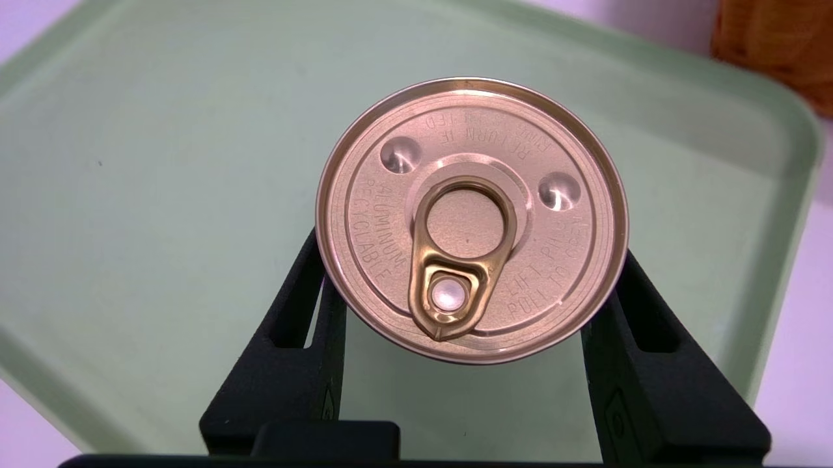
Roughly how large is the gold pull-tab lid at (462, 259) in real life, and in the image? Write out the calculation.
True size ≈ 3.5 cm
Edges: (456, 337), (469, 176)
Size in pixels = sqrt((469 - 456)^2 + (337 - 176)^2) = 162 px
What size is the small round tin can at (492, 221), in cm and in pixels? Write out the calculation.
True size ≈ 7.0 cm
Edges: (316, 221), (627, 221)
Size in pixels = 627 - 316 = 311 px
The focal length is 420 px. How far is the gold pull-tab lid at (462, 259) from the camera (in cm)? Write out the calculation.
Distance = focal length * true size / size in pixels = 420 * 3.5 / 162 = 9.1 cm
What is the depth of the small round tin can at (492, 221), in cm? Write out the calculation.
Distance = focal length * true size / size in pixels = 420 * 7.0 / 311 = 9.5 cm
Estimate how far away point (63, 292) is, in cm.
18.1
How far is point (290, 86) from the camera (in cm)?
22.1
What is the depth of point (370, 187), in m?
0.10
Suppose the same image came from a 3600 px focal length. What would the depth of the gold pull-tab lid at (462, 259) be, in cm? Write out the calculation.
Distance = focal length * true size / size in pixels = 3600 * 3.5 / 162 = 77.8 cm
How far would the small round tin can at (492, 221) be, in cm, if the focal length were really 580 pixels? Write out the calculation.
Distance = focal length * true size / size in pixels = 580 * 7.0 / 311 = 13.1 cm
